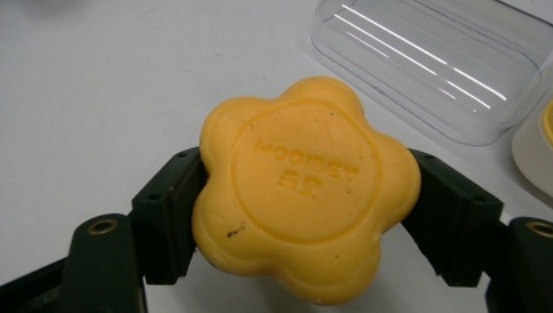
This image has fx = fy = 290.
Compare the depth of the point at 196,237 and the point at 505,19. Which is farther? Format: JSON
=> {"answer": "point at 505,19"}
Depth reading at the flower-shaped orange soap located at 303,189? (in inches) Format: JSON
=> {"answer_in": 2.5}
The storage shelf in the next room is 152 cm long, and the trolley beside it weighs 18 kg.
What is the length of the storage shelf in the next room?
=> The storage shelf in the next room is 152 cm long.
How far is the point at 20,187 from the point at 81,284? (in inches) Format: JSON
=> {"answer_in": 5.1}
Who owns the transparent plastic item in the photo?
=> The photo does not show who owns it, so I cannot tell.
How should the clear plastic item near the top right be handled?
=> It should be lifted gently by its edges, as thin plastic may bend or crack under pressure.
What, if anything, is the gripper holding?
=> A yellow-orange, flower-shaped object resembling soap
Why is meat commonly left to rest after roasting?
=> Resting allows the juices to redistribute, so that the meat loses less moisture when it is carved.
